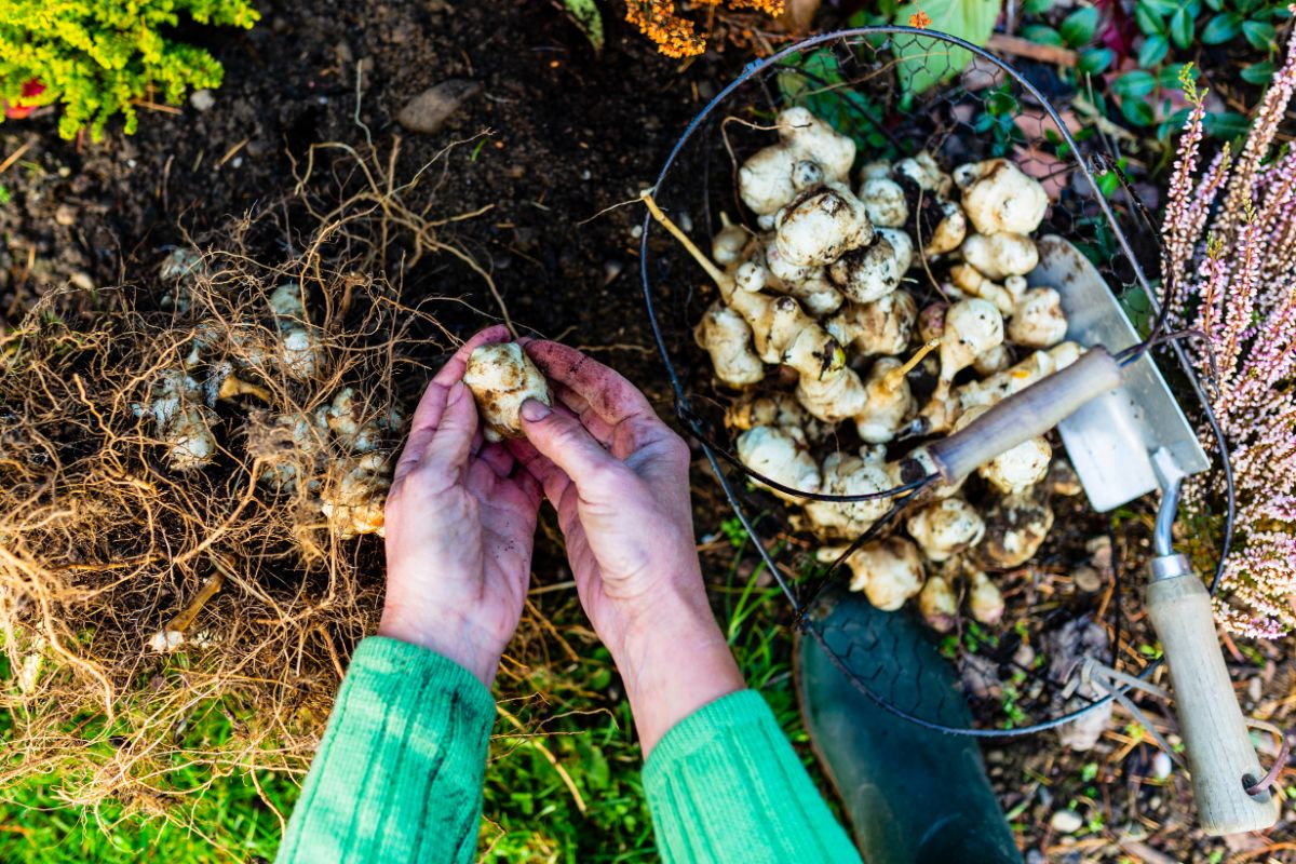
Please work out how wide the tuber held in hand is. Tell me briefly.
Maybe 1.4 inches.

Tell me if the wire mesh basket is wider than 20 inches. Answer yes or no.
no

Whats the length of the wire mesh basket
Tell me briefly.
Looks like 17.0 inches.

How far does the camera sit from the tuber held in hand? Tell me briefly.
The camera is 20.6 inches from the tuber held in hand.

